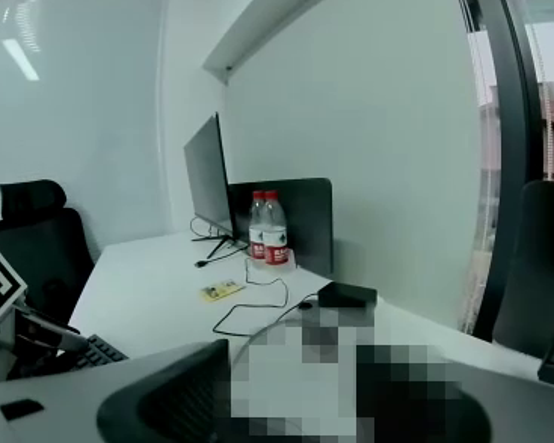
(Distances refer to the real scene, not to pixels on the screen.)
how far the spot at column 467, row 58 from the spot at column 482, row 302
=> Best guess: 58.9 centimeters.
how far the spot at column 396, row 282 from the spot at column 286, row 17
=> Best guess: 110.1 centimeters.
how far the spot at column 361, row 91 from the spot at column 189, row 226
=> Best guess: 112.5 centimeters.
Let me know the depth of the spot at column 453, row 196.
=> Depth: 43.3 centimeters.
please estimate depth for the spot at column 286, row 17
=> About 78.1 centimeters.
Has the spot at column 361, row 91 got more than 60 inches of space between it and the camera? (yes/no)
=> No
